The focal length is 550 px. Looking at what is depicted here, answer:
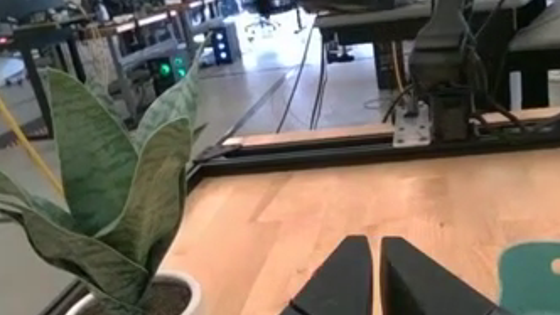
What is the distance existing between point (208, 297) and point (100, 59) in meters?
4.701

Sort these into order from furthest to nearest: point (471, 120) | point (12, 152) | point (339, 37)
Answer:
point (12, 152)
point (339, 37)
point (471, 120)

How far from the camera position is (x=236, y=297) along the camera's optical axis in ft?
1.630

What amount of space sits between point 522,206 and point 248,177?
375 mm

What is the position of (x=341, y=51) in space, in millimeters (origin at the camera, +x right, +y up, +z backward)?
(147, 249, -1283)

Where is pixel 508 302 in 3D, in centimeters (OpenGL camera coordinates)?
(16.7, -10.6, -38.1)

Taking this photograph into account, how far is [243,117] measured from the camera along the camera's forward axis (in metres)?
4.094

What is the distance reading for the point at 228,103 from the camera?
4.618 m

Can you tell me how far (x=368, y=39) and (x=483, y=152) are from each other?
56.2 centimetres

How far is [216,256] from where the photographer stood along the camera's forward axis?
22.79 inches

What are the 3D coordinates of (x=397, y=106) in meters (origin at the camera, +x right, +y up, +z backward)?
(0.190, 0.081, -0.869)

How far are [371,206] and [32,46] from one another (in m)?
3.926

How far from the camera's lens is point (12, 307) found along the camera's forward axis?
7.443 feet

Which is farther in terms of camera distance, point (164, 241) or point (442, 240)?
point (442, 240)

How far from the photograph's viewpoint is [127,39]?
16.831 feet

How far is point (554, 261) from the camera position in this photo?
38.2cm

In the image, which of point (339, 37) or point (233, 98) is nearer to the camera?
point (339, 37)

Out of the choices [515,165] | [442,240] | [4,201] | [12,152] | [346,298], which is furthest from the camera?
[12,152]

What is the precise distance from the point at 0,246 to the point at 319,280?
3.154 meters

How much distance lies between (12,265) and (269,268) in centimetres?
248.1

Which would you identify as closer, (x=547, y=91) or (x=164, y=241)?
(x=164, y=241)

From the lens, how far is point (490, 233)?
51.5 centimetres

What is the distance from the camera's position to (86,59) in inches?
192.06
